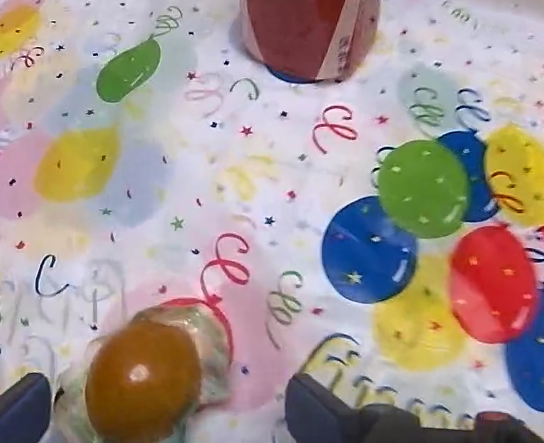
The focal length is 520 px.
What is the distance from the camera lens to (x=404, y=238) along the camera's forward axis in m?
0.222

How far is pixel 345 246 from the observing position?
0.721ft

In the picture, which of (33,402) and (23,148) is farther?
(23,148)

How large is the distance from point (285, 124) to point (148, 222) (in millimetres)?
82

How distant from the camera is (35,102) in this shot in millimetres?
268

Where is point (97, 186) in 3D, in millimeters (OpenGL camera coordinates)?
(-80, 17, -236)

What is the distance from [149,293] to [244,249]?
1.67 inches

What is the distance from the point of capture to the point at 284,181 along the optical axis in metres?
0.237

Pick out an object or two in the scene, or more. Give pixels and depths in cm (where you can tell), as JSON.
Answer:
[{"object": "balloon-print birthday cloth", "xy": [431, 217], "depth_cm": 22.7}, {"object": "clear crinkled wrapper", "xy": [215, 353]}]

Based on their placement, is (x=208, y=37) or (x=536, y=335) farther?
(x=208, y=37)

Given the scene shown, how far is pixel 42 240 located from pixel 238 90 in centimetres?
12.3

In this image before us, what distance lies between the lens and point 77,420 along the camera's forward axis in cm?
18.0

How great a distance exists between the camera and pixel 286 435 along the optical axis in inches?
7.09

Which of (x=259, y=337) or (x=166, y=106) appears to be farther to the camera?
(x=166, y=106)

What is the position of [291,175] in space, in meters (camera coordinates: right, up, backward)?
(0.009, 0.021, -0.238)

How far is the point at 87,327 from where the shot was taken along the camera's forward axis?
201 millimetres

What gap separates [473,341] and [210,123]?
156 millimetres

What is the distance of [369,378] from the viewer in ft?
0.627
